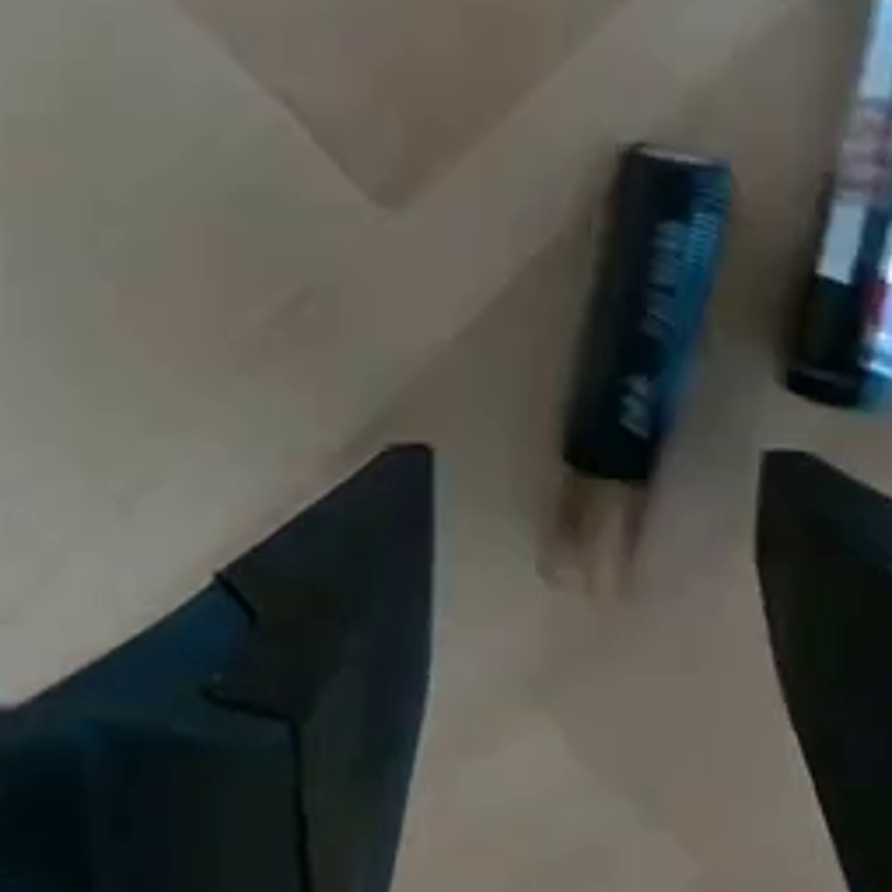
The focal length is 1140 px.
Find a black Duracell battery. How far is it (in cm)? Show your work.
Pixel: (648, 285)
Opposite edges: (577, 359), (683, 382)
Apparent size = sqrt((683 - 577)^2 + (382 - 359)^2) = 108 px
Actual size ≈ 1.0 cm
Distance = focal length * actual size / apparent size = 1140 * 1.0 / 108 = 10.6 cm
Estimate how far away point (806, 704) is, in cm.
9.1
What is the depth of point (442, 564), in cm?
11.7
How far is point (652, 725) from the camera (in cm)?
12.2
